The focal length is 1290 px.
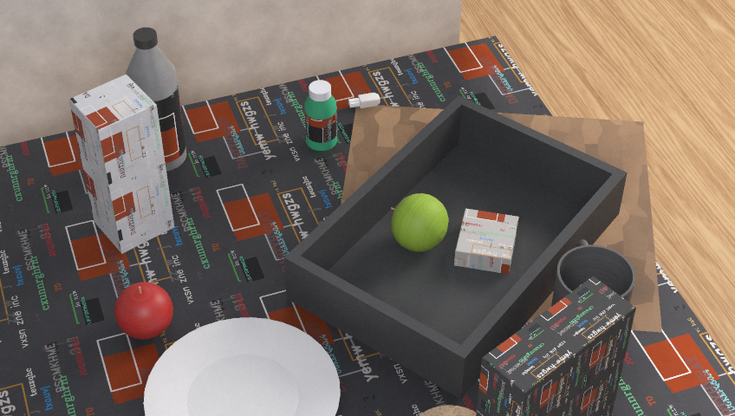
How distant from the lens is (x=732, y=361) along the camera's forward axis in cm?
253.6

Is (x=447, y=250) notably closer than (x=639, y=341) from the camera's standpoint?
No

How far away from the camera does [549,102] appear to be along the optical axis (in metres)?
3.099

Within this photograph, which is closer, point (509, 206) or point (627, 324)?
point (627, 324)

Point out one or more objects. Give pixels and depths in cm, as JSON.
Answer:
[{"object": "bottle", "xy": [160, 91], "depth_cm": 167.0}]

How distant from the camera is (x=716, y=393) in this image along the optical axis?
149.8 cm

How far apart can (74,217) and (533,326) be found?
0.707 m

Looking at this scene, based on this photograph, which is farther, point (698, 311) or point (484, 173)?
point (698, 311)

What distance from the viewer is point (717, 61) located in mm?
3216

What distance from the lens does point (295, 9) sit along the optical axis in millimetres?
2012

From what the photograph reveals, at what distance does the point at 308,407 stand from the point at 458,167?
1.489ft

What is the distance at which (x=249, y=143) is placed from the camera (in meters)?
1.807

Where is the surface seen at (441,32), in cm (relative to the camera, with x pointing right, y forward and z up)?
(12.4, 215.0, 29.3)

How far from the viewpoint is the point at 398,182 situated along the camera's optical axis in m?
1.691

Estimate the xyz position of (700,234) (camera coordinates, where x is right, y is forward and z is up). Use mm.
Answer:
(722, 2785, -57)

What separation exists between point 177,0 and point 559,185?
2.106ft

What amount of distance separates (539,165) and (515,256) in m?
0.148

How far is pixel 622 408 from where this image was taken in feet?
4.863
